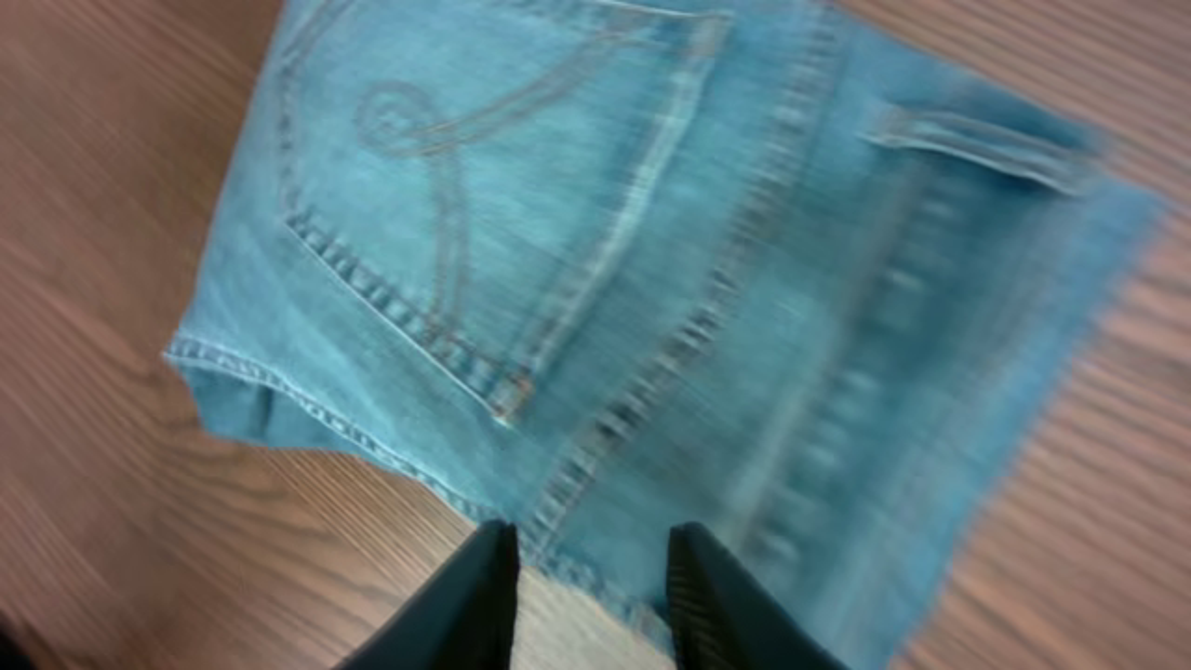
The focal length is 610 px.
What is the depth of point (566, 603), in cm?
25.3
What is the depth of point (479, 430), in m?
0.199
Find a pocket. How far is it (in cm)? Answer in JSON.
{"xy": [486, 114], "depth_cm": 20.6}
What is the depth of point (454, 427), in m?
0.202
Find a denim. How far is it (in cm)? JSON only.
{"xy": [663, 263], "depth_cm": 19.1}
